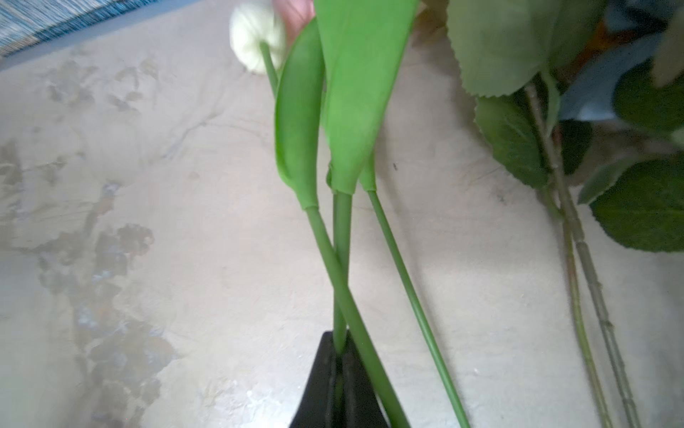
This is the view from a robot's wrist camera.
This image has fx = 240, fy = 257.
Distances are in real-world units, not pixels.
<question>How far is the spot at pixel (436, 105) located from the spot at pixel (325, 327)? Tell me briefly.</question>
<answer>approx 15.2 cm</answer>
<question>Of the spot at pixel (396, 178) and the spot at pixel (149, 123), which has the smaller depth? Answer in a sentence.</question>
<answer>The spot at pixel (396, 178) is in front.</answer>
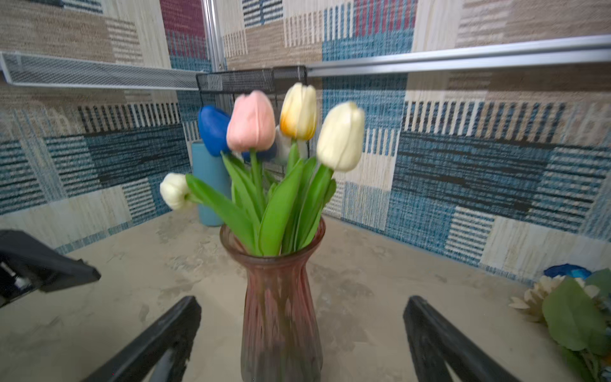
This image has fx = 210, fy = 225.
<question>How far is the spot at pixel (323, 268) located from the spot at pixel (382, 257)? Tell me briefly.</question>
<answer>approx 14.1 cm</answer>
<question>Of the spot at pixel (294, 137) and the spot at pixel (382, 257), which has the smaller depth? Answer in a sentence.</question>
<answer>The spot at pixel (294, 137) is in front.</answer>
